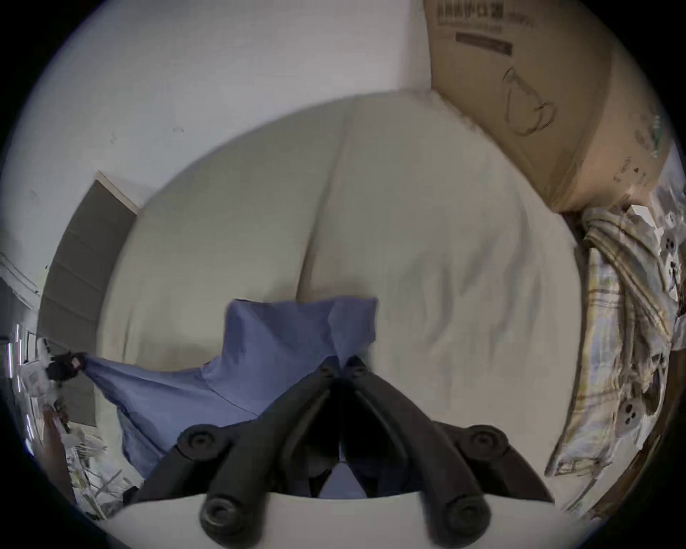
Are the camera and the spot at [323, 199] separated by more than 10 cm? Yep.
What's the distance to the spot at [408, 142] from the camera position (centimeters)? About 31.3 cm from the camera.
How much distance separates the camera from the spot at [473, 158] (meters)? Approximately 0.264 m.
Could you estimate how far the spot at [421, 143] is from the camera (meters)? That's 0.305 m.
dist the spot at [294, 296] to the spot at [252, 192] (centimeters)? I'd say 25.3 cm.
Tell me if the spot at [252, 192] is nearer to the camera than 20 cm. Nope.
